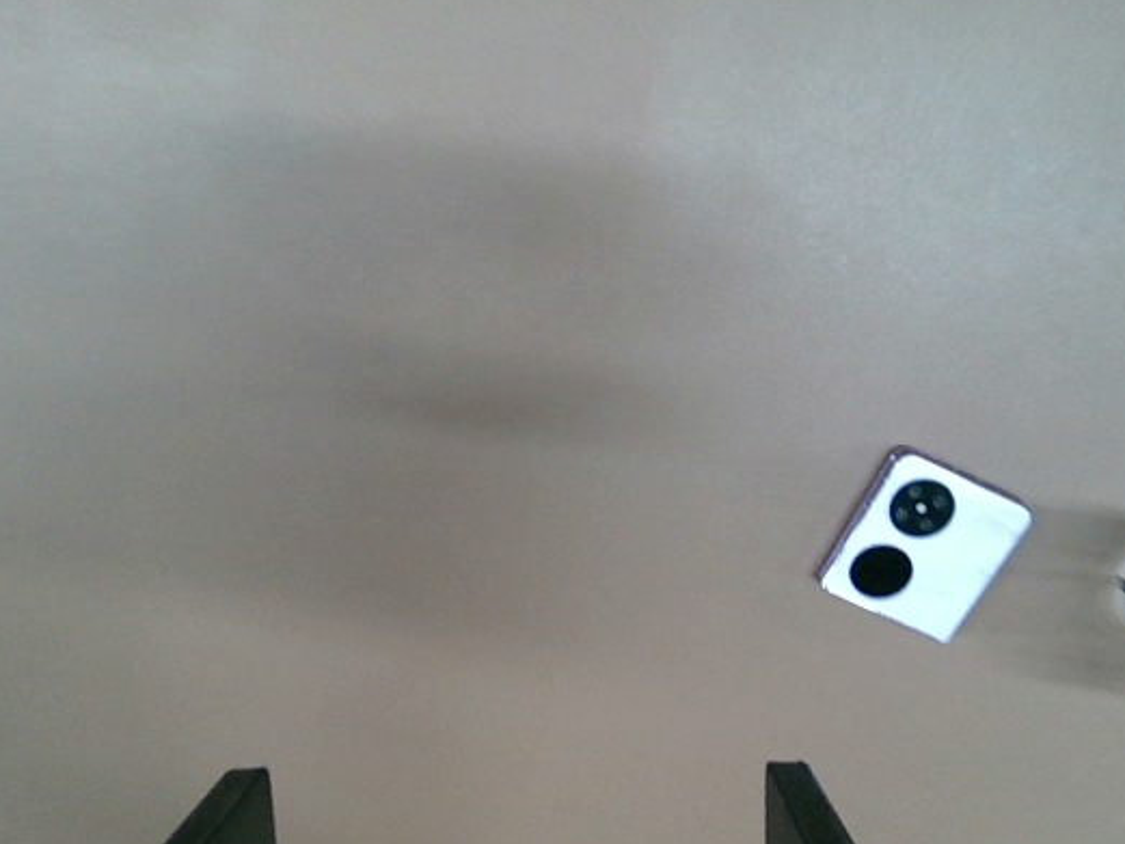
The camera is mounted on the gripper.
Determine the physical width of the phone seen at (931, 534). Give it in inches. It measures about 3.2 inches.
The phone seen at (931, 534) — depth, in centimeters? 43.4 centimeters, roughly.
